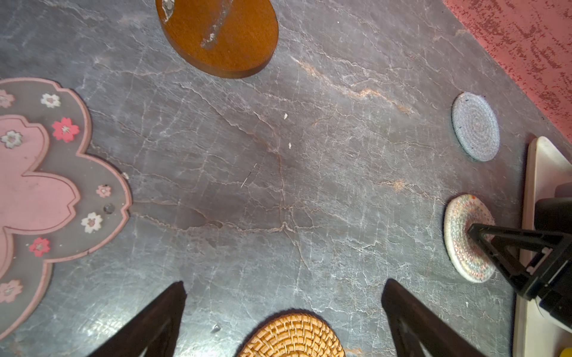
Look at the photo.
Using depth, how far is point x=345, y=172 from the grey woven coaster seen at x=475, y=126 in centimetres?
25.6
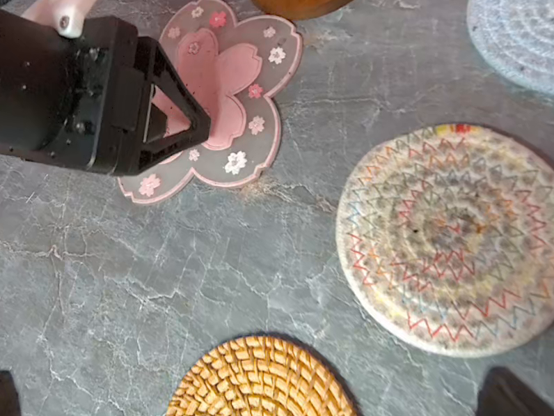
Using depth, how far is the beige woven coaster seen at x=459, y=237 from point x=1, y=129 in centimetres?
21.2
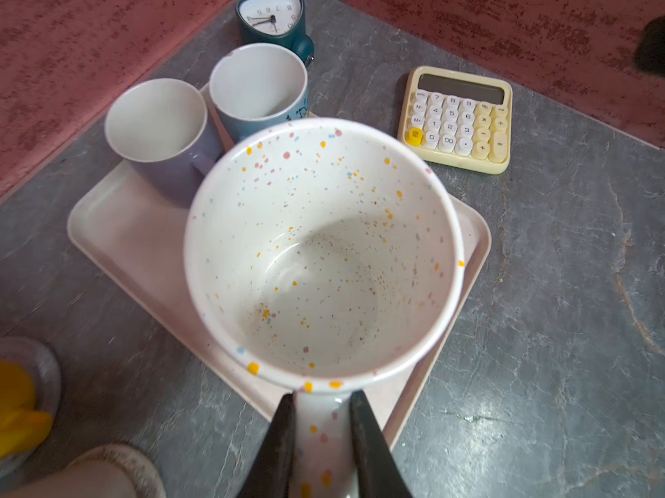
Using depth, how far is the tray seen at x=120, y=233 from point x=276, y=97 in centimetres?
21.2
